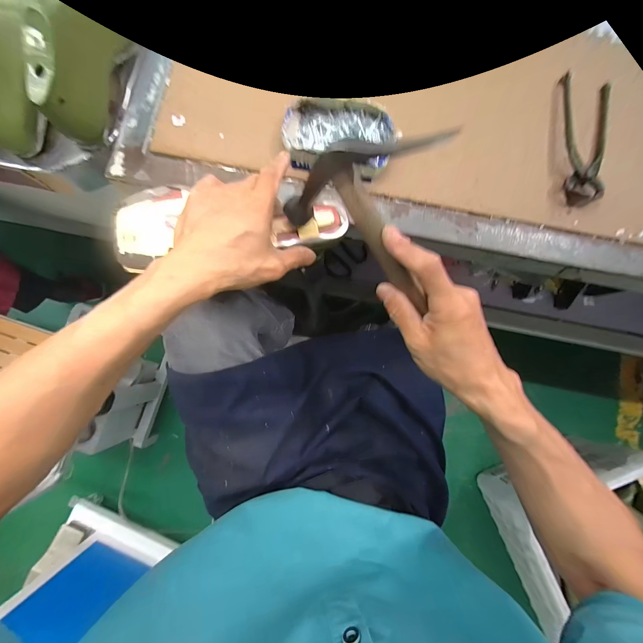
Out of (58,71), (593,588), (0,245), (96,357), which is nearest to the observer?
(96,357)

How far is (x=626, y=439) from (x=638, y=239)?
1.153 m

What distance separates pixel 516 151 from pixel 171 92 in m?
0.444

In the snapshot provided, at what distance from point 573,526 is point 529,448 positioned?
0.248 ft

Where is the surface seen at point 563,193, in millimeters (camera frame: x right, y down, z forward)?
(288, -153, 337)

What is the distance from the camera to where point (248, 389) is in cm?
35.6

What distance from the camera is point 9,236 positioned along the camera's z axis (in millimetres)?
1111

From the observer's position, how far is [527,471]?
0.236 metres

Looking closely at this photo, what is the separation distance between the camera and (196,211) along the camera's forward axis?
235 millimetres

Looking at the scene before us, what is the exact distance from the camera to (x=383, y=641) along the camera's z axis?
191mm

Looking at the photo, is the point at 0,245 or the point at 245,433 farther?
the point at 0,245

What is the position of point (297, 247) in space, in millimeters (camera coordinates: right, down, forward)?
(-23, -73, 280)

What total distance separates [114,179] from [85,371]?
28.5cm

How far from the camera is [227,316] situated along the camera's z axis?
1.105 ft

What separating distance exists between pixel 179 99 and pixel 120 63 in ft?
0.307

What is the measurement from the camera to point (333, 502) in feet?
1.118

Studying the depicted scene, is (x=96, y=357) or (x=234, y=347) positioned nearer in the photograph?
(x=96, y=357)

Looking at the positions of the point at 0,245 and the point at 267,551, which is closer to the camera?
the point at 267,551

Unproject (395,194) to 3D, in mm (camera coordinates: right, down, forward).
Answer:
(90, -155, 344)

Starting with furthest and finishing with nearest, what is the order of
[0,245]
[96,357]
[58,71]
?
1. [0,245]
2. [58,71]
3. [96,357]

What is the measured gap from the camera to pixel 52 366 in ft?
0.598

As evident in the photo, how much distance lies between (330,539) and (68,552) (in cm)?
103.6

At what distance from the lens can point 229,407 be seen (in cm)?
34.6
